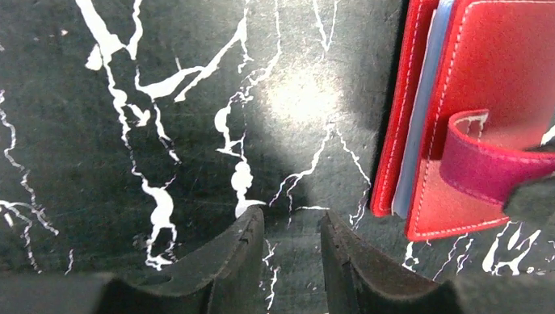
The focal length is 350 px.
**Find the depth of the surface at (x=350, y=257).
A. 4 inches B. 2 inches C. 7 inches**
A.

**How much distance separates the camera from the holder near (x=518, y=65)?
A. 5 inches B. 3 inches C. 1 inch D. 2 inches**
A.

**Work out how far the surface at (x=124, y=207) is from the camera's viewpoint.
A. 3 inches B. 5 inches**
B.

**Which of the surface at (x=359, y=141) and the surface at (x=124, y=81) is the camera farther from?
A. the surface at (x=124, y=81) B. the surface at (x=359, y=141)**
B.

